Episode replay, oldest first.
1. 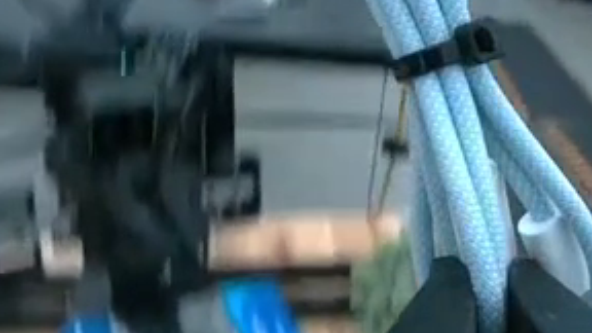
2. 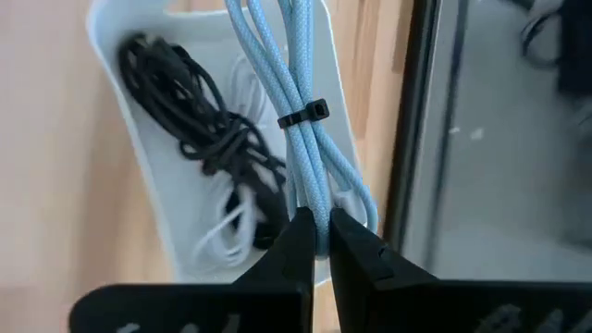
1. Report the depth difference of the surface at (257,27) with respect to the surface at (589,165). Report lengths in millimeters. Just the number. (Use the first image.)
-1606
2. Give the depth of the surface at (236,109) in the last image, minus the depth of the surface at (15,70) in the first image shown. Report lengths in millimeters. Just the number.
-826
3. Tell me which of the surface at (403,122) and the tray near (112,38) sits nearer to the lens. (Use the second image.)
tray near (112,38)
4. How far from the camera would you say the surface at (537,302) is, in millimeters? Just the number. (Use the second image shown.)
36
